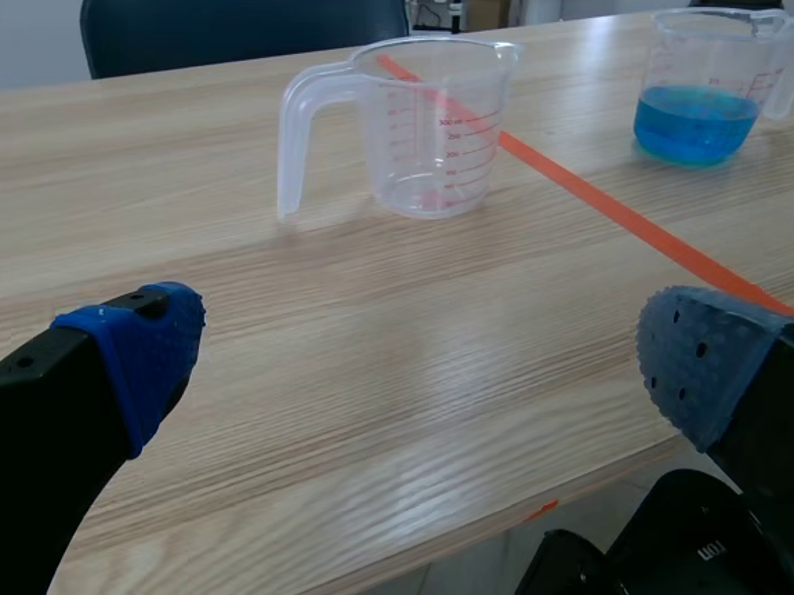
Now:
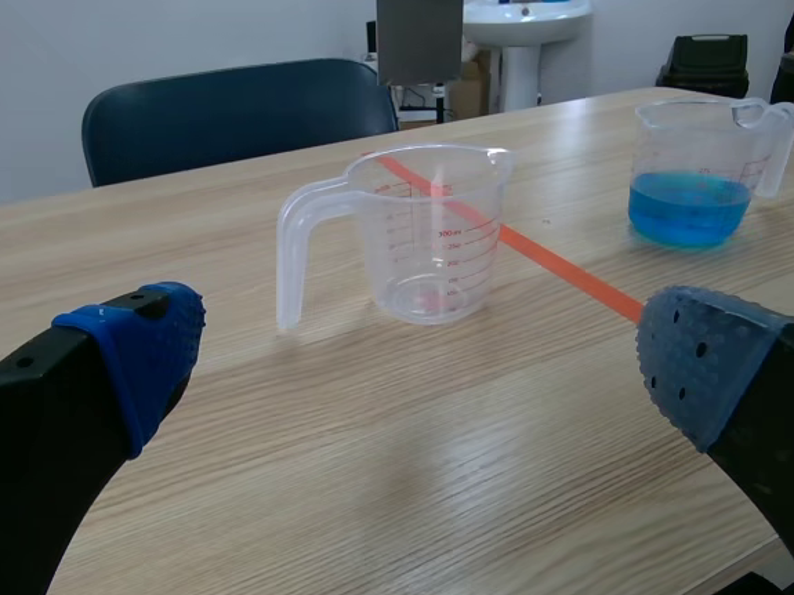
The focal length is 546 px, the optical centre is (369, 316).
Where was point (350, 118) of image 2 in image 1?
[360, 23]
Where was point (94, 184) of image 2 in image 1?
[94, 76]
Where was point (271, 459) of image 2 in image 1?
[266, 327]
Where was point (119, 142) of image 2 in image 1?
[120, 35]
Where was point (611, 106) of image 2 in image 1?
[631, 25]
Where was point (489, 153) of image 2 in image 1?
[496, 47]
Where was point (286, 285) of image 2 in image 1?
[287, 170]
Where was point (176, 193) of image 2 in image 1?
[178, 89]
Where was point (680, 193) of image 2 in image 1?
[687, 106]
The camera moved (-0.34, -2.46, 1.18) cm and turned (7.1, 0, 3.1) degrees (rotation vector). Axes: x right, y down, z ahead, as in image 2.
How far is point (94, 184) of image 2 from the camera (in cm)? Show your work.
In image 1: (94, 76)
Lens distortion: small
Without the rotation = (94, 76) rotated by (-7.1, 0, -3.1) degrees = (96, 167)
Parallax in y = 167 - 184 = -17 px
Pixels from centre = 167 - 316 = -149 px
Depth = (focal length × move down - pixels from centre × move ahead) / parallax = (546 × (-2.46) - (-149) × 1.18) / (-17) = (-1343.16 - (-175.82)) / (-17) = -1167.34 / (-17) = 68.7 cm
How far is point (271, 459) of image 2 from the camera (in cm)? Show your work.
In image 1: (266, 327)
Lens distortion: small
Without the rotation = (266, 327) rotated by (-7.1, 0, -3.1) degrees = (267, 401)
Parallax in y = 401 - 459 = -58 px
Pixels from centre = 401 - 316 = 85 px
Depth = (focal length × move down - pixels from centre × move ahead) / parallax = (546 × (-2.46) - 85 × 1.18) / (-58) = (-1343.16 - 100.3) / (-58) = -1443.46 / (-58) = 24.9 cm
